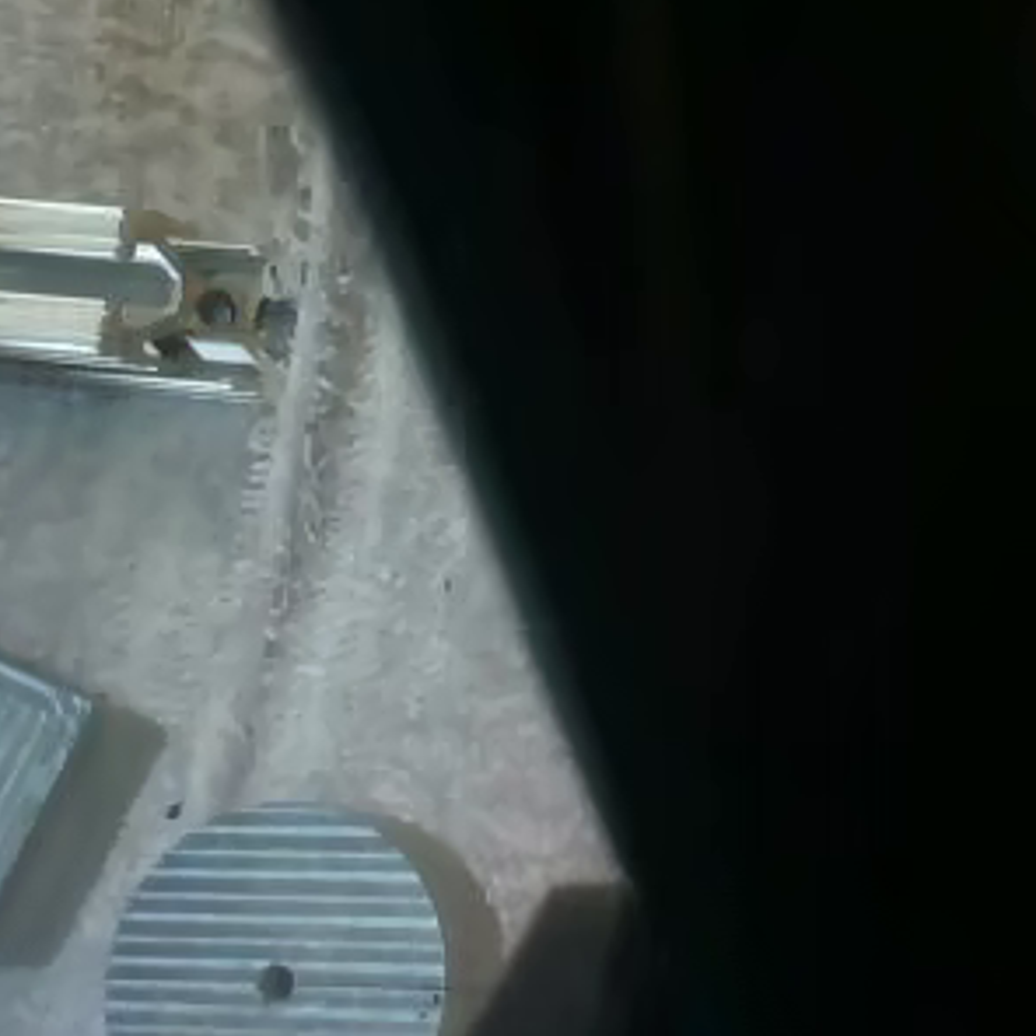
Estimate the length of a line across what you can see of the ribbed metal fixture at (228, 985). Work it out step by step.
Real span ~ 4.8 cm
Edge pixels: (106, 985), (446, 985)
Apparent span = 446 - 106 = 340 px
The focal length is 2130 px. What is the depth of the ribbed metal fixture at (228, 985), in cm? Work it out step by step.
Distance from the camera = focal length * real span / apparent span = 2130 * 4.8 / 340 = 30.1 cm
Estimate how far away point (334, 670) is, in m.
0.333
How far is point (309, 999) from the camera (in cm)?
29.3
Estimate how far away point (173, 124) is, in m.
0.362
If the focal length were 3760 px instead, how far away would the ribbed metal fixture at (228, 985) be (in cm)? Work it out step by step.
Distance from the camera = focal length * real span / apparent span = 3760 * 4.8 / 340 = 53.1 cm
